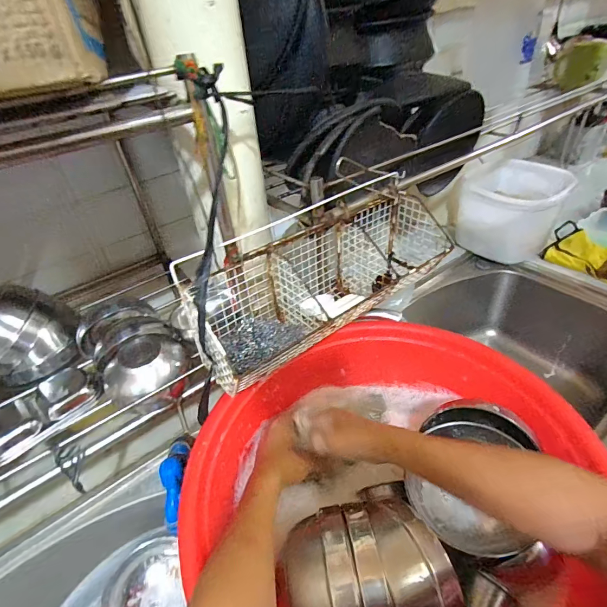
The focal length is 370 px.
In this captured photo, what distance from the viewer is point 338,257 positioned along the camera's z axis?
0.550 metres

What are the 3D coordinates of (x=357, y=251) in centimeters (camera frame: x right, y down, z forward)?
(7.7, -7.5, 52.2)

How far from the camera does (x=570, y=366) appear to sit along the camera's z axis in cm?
89.0

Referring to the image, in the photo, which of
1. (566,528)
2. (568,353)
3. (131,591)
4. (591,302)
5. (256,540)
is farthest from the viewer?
(568,353)

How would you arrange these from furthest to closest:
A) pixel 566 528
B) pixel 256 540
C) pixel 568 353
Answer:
pixel 568 353
pixel 256 540
pixel 566 528

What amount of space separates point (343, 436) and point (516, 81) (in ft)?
3.398

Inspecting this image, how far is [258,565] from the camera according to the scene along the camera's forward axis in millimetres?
314

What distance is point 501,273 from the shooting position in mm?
933

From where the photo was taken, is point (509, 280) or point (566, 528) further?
point (509, 280)

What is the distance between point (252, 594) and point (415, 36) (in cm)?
85.1

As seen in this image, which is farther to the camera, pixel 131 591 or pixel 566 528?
pixel 131 591

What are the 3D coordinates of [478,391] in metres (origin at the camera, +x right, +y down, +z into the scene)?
(0.247, 0.124, 0.518)

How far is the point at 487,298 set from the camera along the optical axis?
985 millimetres

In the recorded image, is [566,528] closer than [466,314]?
Yes

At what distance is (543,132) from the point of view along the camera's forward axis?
1731 mm

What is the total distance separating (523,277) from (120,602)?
1005 millimetres

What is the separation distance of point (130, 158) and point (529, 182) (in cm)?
94.0

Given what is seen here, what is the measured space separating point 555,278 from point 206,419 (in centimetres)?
86.9

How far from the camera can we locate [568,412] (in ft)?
1.383

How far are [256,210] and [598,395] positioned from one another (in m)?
0.893

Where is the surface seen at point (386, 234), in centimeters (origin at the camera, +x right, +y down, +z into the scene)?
(13.8, -11.4, 60.9)

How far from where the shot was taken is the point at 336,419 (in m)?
0.457

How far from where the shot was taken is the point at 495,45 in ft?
3.175
